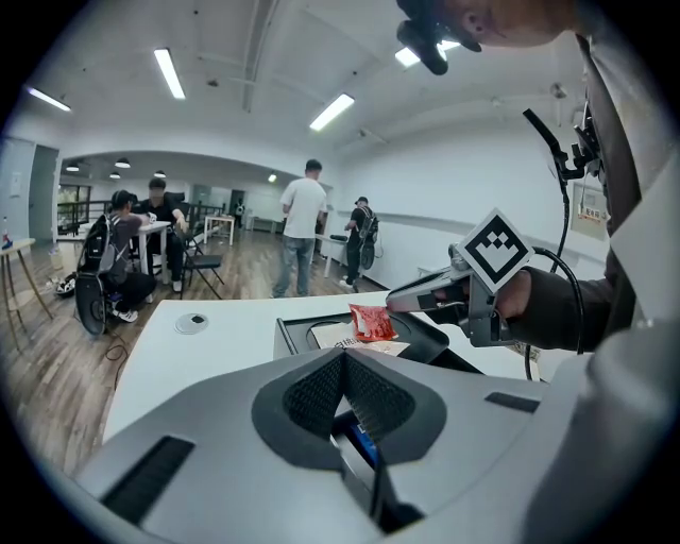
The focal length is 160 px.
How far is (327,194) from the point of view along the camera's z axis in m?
4.487

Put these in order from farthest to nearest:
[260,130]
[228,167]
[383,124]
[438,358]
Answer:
[228,167] > [260,130] > [383,124] > [438,358]

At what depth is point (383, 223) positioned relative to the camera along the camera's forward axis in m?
3.044

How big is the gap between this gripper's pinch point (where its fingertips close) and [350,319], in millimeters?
146

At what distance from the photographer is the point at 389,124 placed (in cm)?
231.9

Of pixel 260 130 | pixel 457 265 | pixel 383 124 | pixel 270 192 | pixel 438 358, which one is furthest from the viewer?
pixel 270 192

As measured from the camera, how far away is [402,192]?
8.612 ft

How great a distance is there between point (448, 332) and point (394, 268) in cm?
251.4

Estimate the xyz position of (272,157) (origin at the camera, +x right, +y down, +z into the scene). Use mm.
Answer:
(-1631, -2638, 3173)

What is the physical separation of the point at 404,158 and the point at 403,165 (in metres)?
0.130

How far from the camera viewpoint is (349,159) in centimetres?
379.6

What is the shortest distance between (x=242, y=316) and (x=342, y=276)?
2947mm

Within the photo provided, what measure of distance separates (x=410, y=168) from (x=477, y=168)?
1.144 metres

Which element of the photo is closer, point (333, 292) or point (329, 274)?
point (333, 292)

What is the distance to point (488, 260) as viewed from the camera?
12.9 cm

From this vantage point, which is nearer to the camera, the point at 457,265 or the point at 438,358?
the point at 457,265

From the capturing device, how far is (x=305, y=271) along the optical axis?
1856 mm

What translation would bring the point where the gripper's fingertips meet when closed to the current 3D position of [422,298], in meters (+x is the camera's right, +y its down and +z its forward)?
(0.095, -0.017, 0.082)

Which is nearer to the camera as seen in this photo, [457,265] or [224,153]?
[457,265]

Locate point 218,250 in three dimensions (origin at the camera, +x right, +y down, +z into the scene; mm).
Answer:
(-2745, -431, 3057)

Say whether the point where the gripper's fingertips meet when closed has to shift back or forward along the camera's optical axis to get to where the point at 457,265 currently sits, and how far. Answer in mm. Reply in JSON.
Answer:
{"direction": "forward", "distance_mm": 61}

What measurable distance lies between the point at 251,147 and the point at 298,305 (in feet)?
13.859

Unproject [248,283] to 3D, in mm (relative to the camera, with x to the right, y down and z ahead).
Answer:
(-1285, 187, 2023)

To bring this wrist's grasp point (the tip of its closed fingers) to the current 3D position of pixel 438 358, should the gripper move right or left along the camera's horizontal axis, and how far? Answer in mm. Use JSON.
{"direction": "right", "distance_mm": 149}

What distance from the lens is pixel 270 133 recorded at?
291.1cm

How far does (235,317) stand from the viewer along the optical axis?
0.291 metres

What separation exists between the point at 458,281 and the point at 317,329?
186mm
